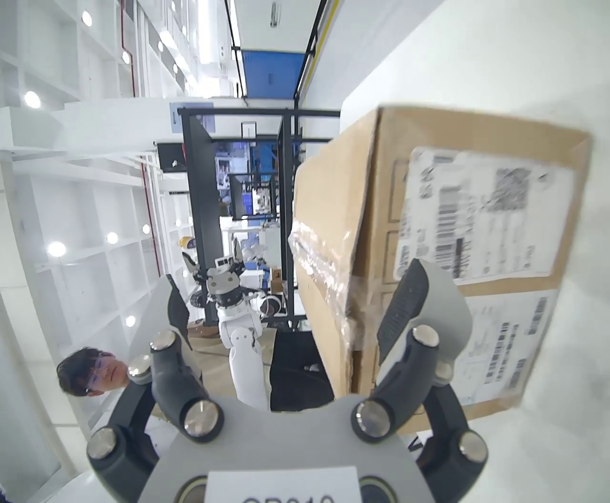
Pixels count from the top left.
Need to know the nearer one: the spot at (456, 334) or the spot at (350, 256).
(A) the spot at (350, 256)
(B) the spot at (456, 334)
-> B
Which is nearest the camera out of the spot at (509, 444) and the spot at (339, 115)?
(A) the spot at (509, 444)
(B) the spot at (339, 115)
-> A
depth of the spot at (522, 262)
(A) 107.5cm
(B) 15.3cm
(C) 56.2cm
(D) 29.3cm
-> B
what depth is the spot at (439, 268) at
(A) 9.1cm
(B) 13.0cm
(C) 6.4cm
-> A
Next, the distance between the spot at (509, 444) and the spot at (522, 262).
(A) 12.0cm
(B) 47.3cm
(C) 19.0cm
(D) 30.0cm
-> C
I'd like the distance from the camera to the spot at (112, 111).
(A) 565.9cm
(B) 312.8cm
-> B
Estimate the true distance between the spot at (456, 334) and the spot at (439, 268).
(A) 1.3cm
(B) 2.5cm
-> B
